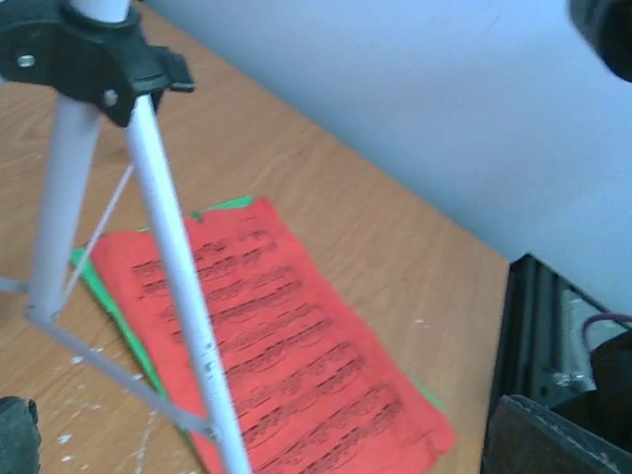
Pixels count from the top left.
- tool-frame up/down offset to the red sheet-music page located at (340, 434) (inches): down: 8.8
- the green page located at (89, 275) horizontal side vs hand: left
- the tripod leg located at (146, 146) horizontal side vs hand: left
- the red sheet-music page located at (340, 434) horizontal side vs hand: right
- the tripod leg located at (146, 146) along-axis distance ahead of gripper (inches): 4.3
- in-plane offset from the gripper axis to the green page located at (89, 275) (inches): left: 5.3 and down: 4.4
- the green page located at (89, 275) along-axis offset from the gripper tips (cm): 27.1
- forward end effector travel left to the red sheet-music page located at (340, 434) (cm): 21.9
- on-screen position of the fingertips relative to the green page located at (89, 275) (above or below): below
